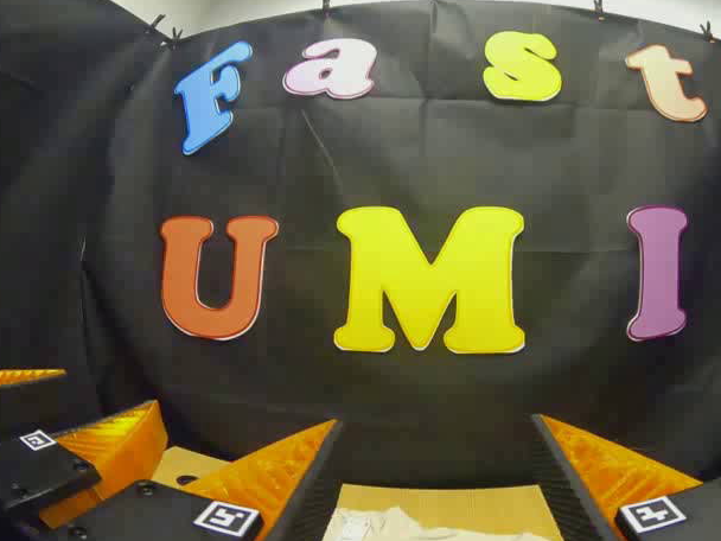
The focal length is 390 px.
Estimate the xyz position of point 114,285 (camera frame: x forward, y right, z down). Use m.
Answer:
(0.863, -0.667, 0.053)

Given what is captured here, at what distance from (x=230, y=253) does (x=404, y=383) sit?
1.576 ft

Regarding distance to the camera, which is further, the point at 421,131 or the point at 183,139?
the point at 183,139

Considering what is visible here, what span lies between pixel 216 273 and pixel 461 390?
0.586 m

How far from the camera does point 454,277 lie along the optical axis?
2.292ft

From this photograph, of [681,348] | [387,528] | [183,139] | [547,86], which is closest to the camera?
[387,528]

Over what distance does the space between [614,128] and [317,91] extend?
714mm

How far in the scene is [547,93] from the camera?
719mm

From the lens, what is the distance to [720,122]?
0.570 meters

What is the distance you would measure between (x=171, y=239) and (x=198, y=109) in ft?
1.343

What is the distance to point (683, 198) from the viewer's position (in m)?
0.606

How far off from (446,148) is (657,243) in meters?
0.515

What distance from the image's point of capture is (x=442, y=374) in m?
0.687

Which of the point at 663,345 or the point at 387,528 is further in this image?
the point at 663,345

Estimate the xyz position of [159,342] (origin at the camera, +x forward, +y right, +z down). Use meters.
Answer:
(0.826, -0.499, 0.198)

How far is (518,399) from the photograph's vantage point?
0.653 metres

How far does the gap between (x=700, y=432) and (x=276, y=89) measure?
4.646 feet

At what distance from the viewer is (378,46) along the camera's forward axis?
0.824 meters

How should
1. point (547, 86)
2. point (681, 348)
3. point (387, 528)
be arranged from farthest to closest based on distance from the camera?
point (547, 86) > point (681, 348) > point (387, 528)

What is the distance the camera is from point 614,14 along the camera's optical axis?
68.0 cm

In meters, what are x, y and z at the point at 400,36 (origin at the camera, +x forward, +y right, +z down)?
(0.812, 0.070, -0.685)

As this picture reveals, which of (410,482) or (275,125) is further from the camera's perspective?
(275,125)

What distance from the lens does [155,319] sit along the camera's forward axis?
833 millimetres
